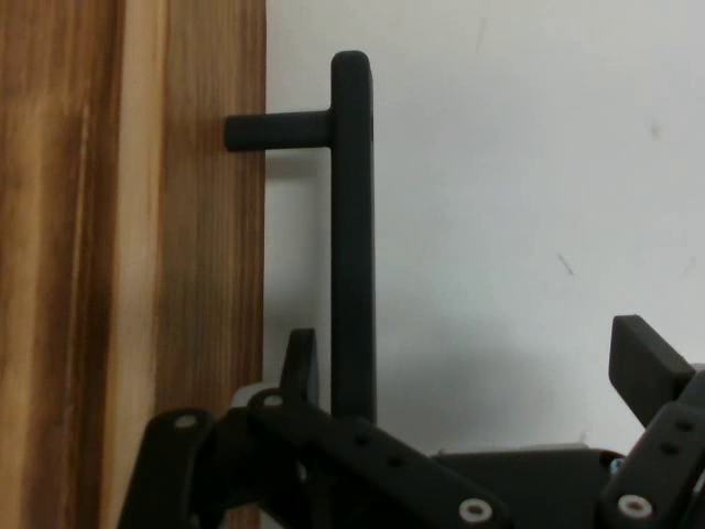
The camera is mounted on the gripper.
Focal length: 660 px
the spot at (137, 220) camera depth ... 0.185 meters.
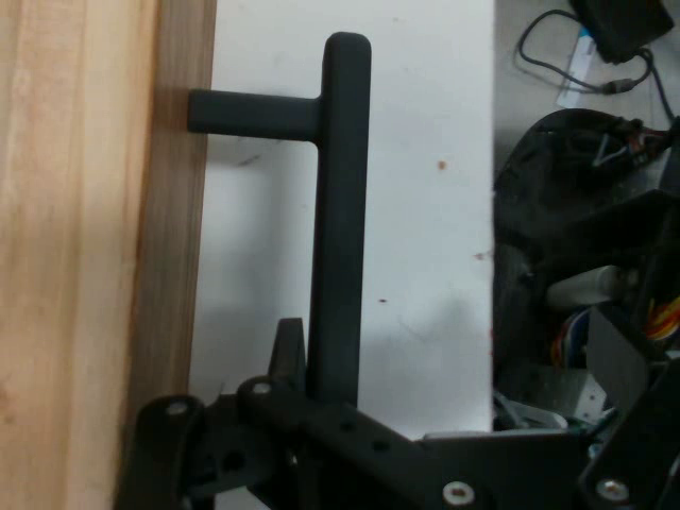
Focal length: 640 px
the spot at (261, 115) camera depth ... 0.179 meters.
